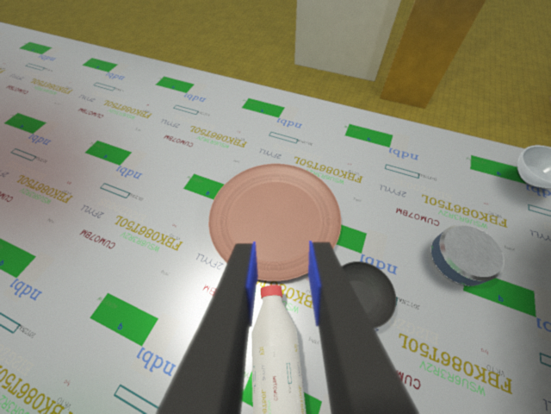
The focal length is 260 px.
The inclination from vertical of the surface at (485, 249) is 90 degrees.
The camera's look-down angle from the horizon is 59 degrees.
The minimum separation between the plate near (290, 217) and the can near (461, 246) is 14 cm.
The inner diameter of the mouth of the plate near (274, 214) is 22 cm.
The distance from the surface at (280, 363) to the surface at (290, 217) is 22 cm.
